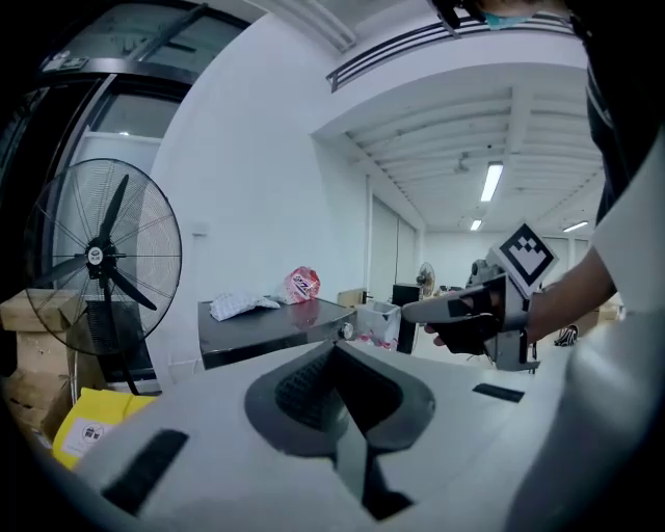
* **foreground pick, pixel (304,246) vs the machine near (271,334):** The machine near (271,334).
